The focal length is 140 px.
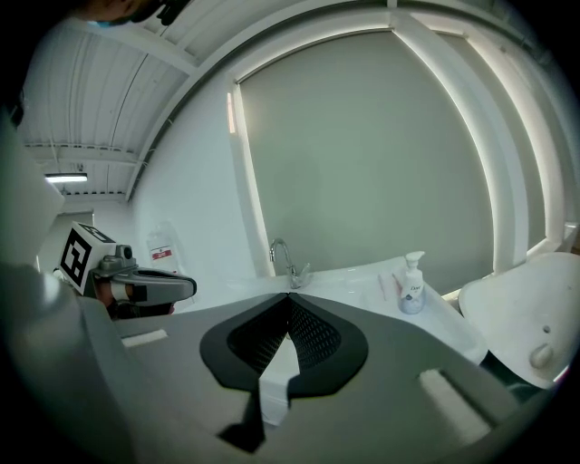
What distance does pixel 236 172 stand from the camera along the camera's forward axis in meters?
0.787

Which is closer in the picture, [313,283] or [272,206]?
[313,283]

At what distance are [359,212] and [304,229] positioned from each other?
0.316 meters

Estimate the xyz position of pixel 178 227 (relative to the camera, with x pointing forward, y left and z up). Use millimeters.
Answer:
(1098, 1080, 13)

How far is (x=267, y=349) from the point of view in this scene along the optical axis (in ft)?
0.249

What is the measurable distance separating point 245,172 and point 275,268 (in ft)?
2.232

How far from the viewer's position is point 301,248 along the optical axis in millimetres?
813

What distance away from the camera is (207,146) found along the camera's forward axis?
2.795 ft

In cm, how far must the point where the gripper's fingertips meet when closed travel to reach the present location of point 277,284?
62.4

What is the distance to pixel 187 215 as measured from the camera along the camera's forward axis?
1.014m

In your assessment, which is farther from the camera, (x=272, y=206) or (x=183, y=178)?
(x=183, y=178)

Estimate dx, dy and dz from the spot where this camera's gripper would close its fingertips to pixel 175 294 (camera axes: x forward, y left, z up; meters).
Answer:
(0.025, 0.139, -0.029)

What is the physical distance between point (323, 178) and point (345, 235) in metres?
0.334

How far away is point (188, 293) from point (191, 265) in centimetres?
123.0

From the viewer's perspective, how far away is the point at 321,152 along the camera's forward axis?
2.345ft

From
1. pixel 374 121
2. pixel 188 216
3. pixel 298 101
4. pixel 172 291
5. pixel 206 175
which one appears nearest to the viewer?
pixel 172 291

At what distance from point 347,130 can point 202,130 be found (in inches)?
43.95

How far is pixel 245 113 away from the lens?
0.886 metres

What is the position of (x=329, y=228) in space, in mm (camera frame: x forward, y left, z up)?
(741, -208, -3)

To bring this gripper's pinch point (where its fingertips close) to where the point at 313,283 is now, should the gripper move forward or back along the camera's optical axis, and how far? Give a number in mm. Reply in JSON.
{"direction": "forward", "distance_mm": 516}

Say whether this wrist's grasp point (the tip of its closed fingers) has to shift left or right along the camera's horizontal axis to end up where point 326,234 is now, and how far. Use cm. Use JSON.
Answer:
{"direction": "right", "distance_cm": 20.2}

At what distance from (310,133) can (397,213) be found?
0.665 meters

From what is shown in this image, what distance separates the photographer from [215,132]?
0.816m

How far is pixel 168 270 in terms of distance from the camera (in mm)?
1059

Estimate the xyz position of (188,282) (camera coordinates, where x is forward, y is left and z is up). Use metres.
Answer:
(0.145, 0.133, -0.069)

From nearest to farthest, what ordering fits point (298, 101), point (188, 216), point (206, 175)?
point (298, 101)
point (206, 175)
point (188, 216)

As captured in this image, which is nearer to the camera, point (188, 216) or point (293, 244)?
point (293, 244)
